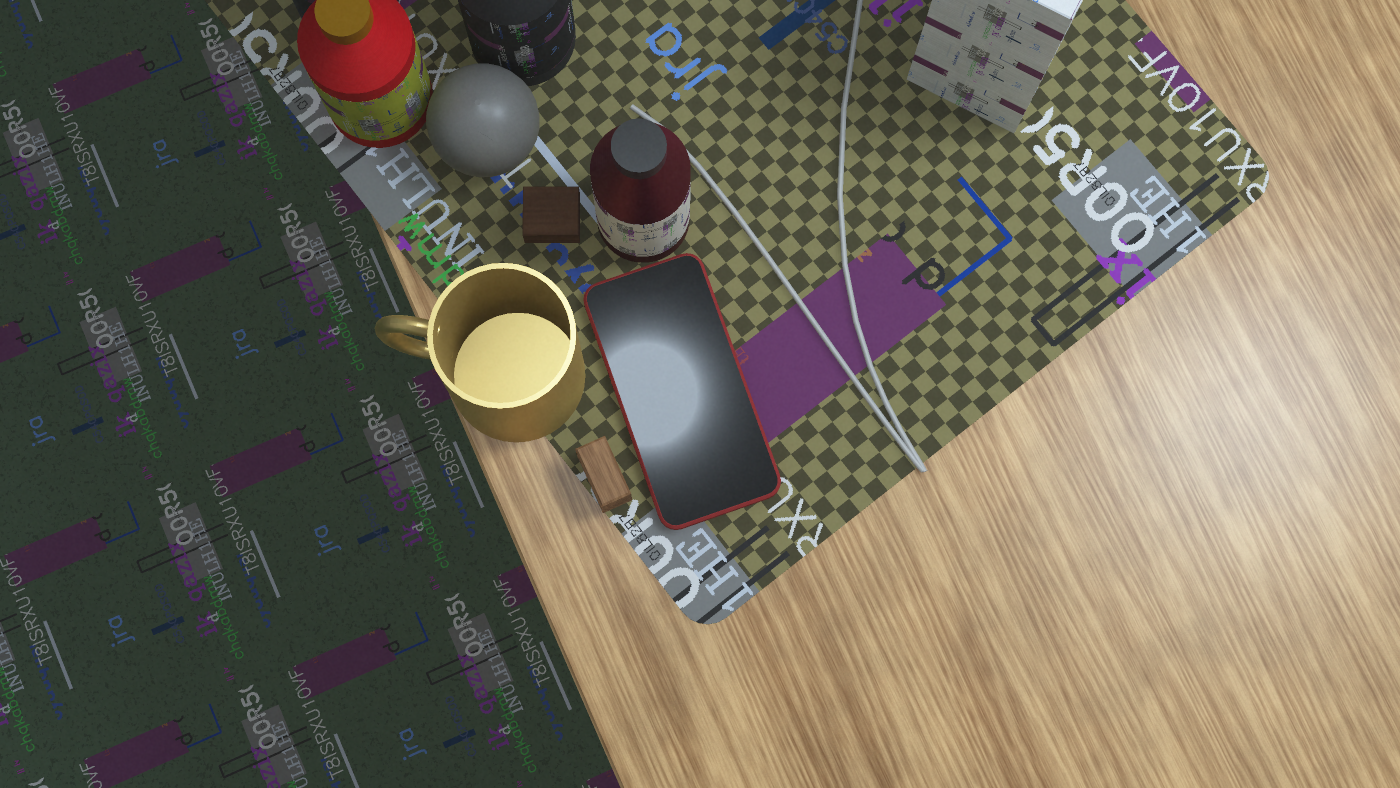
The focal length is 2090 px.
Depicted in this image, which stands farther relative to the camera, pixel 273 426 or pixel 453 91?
pixel 273 426

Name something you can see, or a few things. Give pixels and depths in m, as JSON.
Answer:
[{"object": "phone", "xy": [681, 391], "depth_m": 1.229}, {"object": "ball", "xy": [482, 120], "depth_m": 1.200}]

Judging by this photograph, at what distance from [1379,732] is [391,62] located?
681mm

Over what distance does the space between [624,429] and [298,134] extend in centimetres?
83.4

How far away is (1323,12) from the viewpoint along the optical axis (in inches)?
50.67

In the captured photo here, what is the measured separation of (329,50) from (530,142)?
0.445ft

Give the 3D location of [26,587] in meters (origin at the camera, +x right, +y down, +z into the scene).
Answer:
(-0.603, 0.173, 1.871)

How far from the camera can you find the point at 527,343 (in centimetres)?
123.8

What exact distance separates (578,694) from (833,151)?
2.451ft

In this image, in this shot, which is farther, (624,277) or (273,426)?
(273,426)

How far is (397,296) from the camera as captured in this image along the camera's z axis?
1924 mm

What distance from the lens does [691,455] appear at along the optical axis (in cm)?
122.2

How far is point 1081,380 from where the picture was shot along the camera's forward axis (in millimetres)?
1243

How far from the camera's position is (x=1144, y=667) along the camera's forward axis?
1.211 meters

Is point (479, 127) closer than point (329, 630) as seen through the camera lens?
Yes

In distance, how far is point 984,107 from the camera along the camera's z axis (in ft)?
4.111

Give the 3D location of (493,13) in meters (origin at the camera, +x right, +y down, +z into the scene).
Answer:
(-0.114, -0.210, 1.154)

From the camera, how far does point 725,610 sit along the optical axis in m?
1.214
